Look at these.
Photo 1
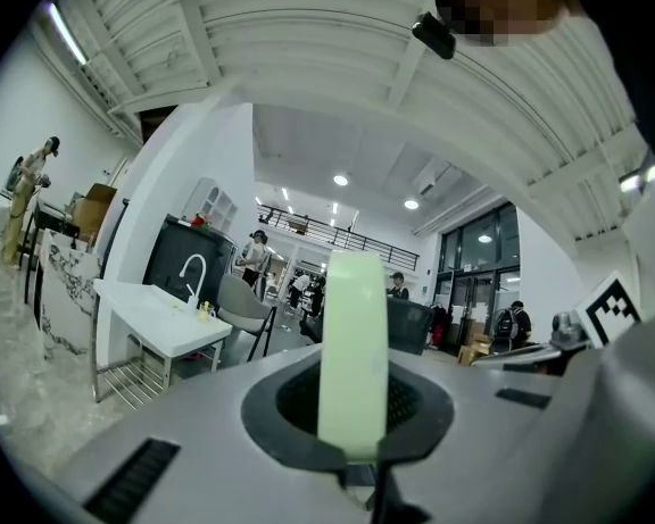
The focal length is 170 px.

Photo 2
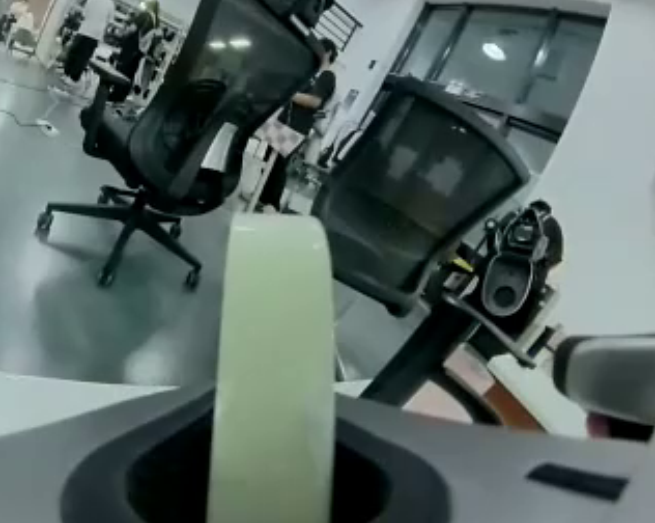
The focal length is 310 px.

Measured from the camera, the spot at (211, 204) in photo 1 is 2.35 m away.
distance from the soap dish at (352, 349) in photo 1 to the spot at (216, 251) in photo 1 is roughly 1.49 m
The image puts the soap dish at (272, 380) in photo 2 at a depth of 0.07 m.
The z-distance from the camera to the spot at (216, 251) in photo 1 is 1.25 m.
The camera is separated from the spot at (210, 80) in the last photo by 0.74 m.
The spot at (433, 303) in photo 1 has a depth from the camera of 5.43 m.
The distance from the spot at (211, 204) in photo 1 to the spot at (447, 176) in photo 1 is 6.14 m.
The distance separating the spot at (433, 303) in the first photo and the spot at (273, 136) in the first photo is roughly 8.34 m.
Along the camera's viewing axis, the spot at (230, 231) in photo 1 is 3.32 m out.
